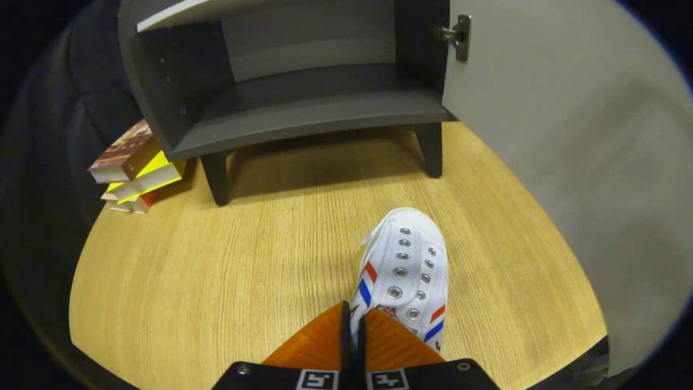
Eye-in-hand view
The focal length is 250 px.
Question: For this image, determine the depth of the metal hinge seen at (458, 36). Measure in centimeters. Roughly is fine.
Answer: Roughly 18 cm.

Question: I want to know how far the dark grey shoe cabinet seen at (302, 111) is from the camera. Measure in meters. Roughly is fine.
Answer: Roughly 0.26 m.

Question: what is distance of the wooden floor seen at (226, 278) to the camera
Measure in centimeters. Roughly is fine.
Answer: Roughly 23 cm.

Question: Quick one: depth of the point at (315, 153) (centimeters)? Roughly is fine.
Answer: Roughly 37 cm.

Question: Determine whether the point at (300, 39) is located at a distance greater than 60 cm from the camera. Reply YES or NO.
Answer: NO.

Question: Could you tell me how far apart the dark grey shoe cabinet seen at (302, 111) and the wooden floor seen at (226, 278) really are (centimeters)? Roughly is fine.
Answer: Roughly 23 cm.

